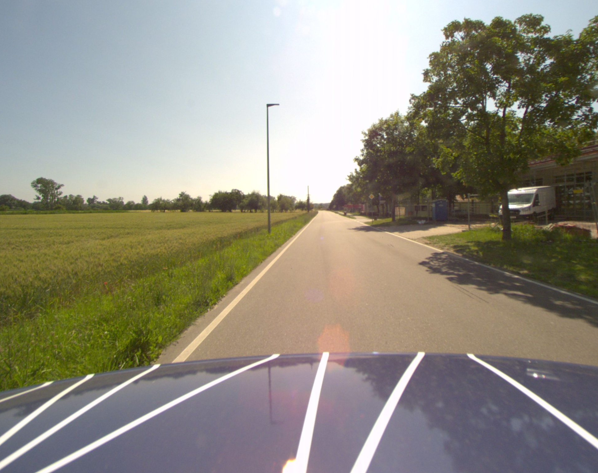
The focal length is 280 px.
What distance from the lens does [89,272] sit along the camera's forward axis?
6416 mm

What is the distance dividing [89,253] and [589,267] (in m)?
13.6

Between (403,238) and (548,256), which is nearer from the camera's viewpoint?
(548,256)

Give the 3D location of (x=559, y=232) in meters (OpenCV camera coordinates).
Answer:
(9.13, -0.11, 8.99)

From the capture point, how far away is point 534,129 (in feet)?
26.9

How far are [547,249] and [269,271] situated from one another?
28.6 ft

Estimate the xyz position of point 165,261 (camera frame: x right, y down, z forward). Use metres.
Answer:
(-3.64, 0.65, 8.34)

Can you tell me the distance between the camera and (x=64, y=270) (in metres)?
6.67

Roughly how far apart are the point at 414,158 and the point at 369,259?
19.0m

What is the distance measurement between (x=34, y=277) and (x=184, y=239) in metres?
6.27

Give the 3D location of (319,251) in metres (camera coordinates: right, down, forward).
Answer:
(0.91, 0.59, 11.31)

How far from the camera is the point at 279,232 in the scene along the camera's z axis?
17224 millimetres

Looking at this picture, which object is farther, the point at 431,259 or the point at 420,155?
the point at 420,155

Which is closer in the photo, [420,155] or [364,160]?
[364,160]

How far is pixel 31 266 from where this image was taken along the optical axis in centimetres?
722

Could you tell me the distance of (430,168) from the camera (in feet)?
83.5

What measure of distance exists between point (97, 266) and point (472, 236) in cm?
1382

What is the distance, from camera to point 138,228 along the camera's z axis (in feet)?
67.2

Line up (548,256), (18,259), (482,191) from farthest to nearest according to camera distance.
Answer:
1. (482,191)
2. (18,259)
3. (548,256)

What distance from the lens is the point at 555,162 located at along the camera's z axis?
873cm

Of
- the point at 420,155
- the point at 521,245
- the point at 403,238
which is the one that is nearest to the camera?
the point at 521,245

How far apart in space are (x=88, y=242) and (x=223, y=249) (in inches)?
233

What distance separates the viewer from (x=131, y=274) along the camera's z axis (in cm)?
705
